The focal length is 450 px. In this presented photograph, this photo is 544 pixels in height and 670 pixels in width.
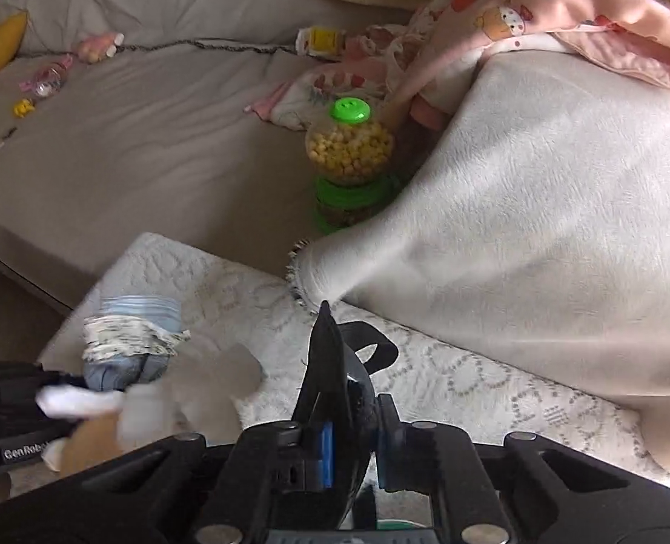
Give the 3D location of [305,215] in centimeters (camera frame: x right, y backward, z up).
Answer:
(-3.4, -51.4, 6.5)

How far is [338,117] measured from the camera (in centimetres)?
39.7

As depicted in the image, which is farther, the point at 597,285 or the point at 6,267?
the point at 6,267

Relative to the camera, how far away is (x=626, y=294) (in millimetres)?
198

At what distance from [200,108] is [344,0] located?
0.328m

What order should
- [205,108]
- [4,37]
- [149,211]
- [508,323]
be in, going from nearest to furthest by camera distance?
[508,323], [149,211], [205,108], [4,37]

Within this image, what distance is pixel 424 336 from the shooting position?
31.4 centimetres

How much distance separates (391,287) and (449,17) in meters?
0.314

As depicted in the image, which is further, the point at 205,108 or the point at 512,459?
the point at 205,108

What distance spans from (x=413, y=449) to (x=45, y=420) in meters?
0.202

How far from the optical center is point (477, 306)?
0.260 m

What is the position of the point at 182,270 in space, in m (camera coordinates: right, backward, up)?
(-0.134, -0.380, 0.002)

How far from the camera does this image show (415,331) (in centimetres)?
31.8

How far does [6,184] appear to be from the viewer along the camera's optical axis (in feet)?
2.239

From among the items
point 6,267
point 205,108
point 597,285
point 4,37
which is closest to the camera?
point 597,285

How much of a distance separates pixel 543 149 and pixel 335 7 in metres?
0.661

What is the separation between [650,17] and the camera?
259 mm

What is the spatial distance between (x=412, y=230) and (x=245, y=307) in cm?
17.0

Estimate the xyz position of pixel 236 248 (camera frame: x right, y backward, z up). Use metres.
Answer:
(-0.109, -0.495, 0.027)

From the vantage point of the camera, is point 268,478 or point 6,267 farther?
point 6,267

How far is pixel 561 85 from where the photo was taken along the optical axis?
0.298 m

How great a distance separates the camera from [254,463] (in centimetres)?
7.5

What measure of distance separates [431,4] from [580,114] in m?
0.328
